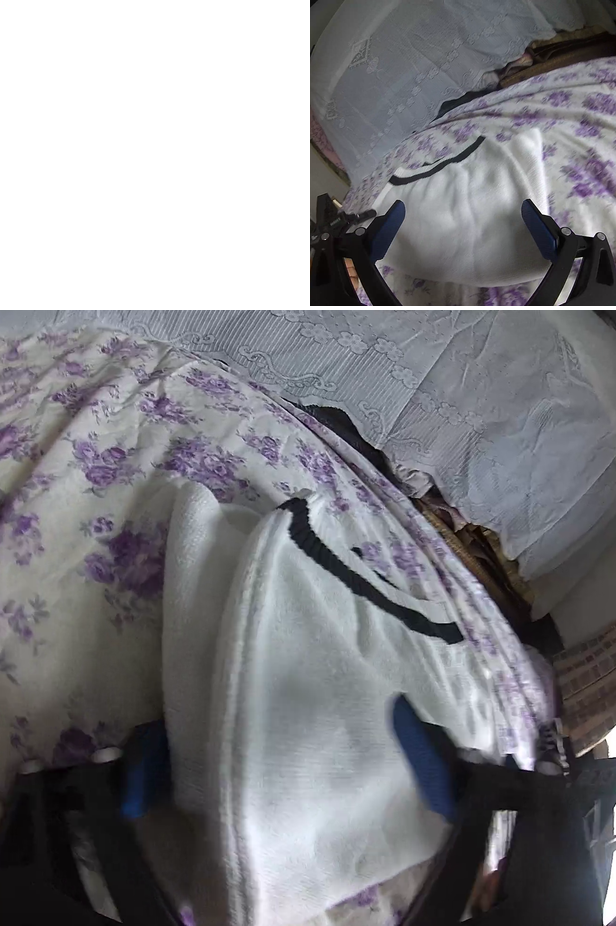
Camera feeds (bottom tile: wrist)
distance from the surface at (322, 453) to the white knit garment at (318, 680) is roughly 0.296 metres
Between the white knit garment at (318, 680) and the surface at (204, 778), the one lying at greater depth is the white knit garment at (318, 680).
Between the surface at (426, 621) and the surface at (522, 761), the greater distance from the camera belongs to the surface at (522, 761).
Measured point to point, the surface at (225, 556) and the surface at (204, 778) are 0.091 metres apart.
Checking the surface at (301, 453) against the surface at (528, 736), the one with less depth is the surface at (301, 453).
